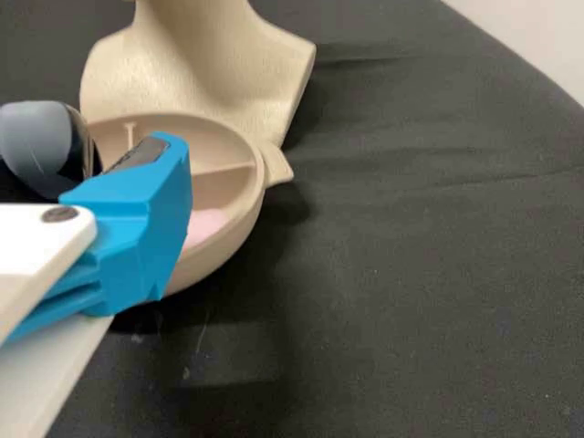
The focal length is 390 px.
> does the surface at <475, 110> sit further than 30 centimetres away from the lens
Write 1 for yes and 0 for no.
1
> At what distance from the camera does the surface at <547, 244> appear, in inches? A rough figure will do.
10 inches.
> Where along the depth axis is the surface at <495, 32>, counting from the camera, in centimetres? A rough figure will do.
52 centimetres.
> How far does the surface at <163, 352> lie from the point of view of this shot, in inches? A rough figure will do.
8 inches.
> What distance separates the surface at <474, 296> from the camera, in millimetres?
231 millimetres.
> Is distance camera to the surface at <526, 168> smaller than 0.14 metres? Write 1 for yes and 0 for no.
0
